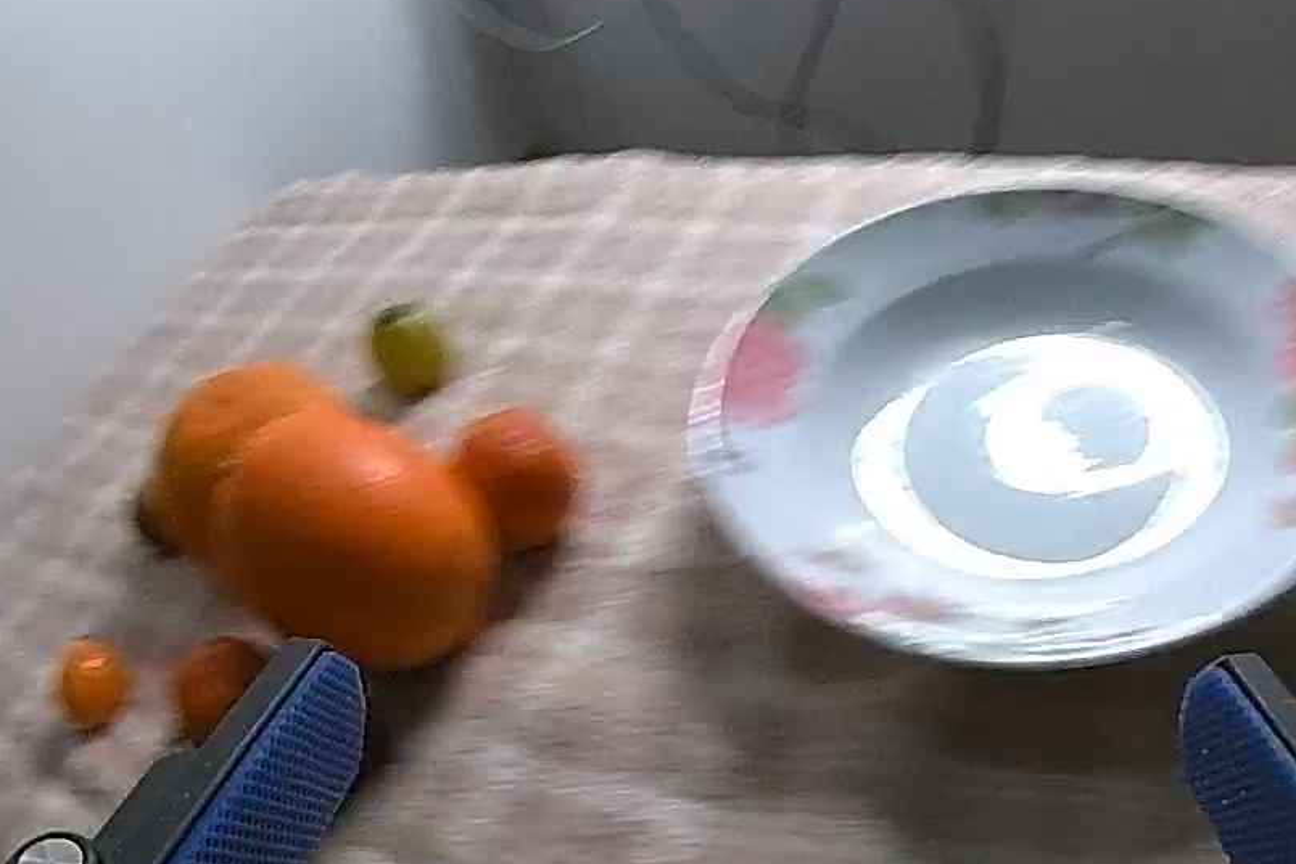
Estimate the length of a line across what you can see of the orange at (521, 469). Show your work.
Actual size ≈ 4.0 cm
Opposite edges: (491, 414), (559, 536)
Size in pixels = √((559 - 491)² + (536 - 414)²) = 140 px
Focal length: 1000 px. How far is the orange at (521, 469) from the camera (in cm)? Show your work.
Depth = focal length × actual size / size in pixels = 1000 × 4.0 / 140 = 28.6 cm
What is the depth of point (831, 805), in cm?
20.9
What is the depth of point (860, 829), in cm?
20.2
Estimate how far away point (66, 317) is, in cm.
43.5
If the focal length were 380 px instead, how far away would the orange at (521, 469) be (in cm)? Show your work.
Depth = focal length × actual size / size in pixels = 380 × 4.0 / 140 = 10.9 cm
